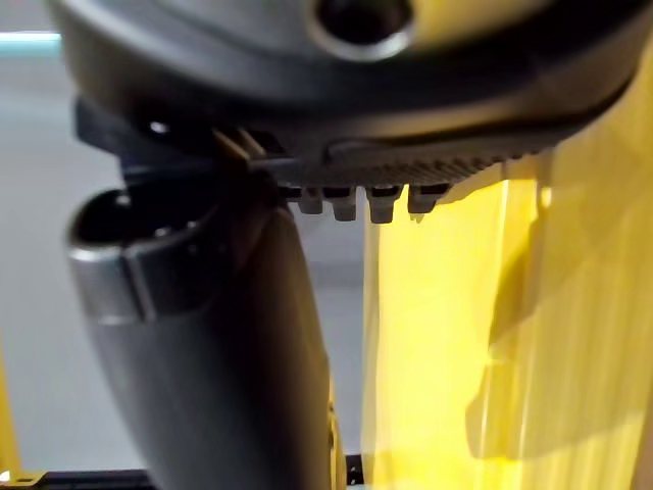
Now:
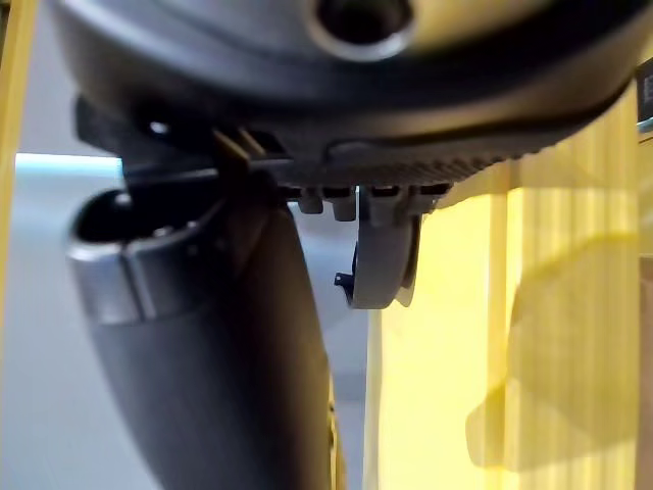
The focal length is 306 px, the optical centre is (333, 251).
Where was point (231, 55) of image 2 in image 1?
moved
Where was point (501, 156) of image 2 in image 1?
on the gripper
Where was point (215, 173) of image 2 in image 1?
on the gripper
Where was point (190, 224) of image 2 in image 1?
on the gripper
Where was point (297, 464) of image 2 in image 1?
on the gripper
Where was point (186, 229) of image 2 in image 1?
on the gripper
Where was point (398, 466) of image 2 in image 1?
hidden
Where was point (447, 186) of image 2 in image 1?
on the gripper
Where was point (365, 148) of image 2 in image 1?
on the gripper
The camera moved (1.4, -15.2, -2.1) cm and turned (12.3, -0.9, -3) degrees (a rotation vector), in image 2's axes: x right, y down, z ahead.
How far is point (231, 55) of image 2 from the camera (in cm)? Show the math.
In image 1: it moved, so can't triangulate
Estimated depth ≈ 4.5 cm
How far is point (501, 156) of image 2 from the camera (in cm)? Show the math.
In image 1: it moves with the camera, so can't triangulate
Estimated depth ≈ 6.5 cm
